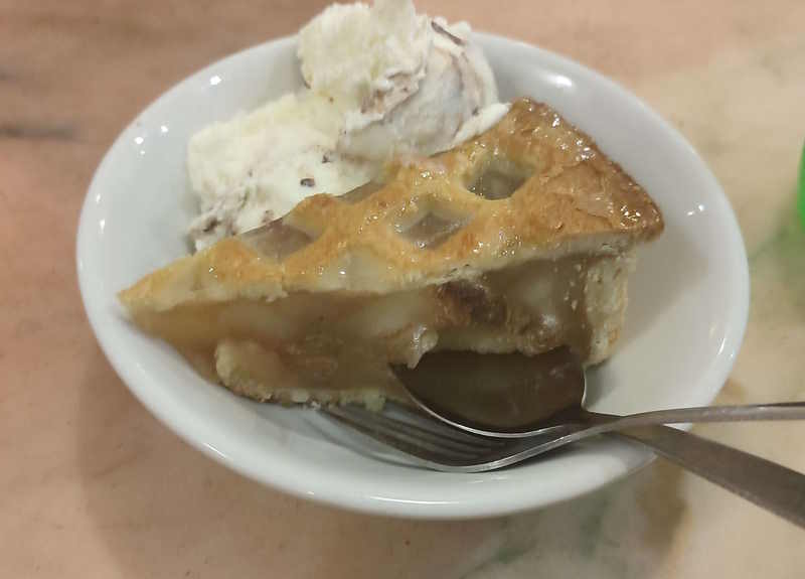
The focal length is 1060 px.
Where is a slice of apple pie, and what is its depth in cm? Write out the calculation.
Pixel: (414, 268)
Edge pixels: (144, 328), (655, 207)
Span in pixels = √((655 − 144)² + (328 − 207)²) = 525 px
Actual span ≈ 13.2 cm
Distance = focal length × actual span ÷ span in pixels = 1060 × 13.2 ÷ 525 = 26.7 cm
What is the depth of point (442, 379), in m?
0.27
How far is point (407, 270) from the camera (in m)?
0.26
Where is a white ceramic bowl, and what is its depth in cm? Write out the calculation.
Pixel: (304, 442)
Edge pixels: (83, 281), (747, 306)
Span in pixels = √((747 − 83)² + (306 − 281)²) = 664 px
Actual span ≈ 16.9 cm
Distance = focal length × actual span ÷ span in pixels = 1060 × 16.9 ÷ 664 = 27.0 cm
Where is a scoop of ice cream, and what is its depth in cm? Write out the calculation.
Pixel: (268, 164)
Edge pixels: (199, 198), (340, 128)
Span in pixels = √((340 − 199)² + (198 − 128)²) = 157 px
Actual span ≈ 4.4 cm
Distance = focal length × actual span ÷ span in pixels = 1060 × 4.4 ÷ 157 = 29.7 cm
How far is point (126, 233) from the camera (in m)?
0.28
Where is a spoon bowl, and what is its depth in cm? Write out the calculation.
Pixel: (498, 390)
Edge pixels: (399, 380), (583, 394)
Span in pixels = √((583 − 399)² + (394 − 380)²) = 185 px
Actual span ≈ 4.6 cm
Distance = focal length × actual span ÷ span in pixels = 1060 × 4.6 ÷ 185 = 26.4 cm
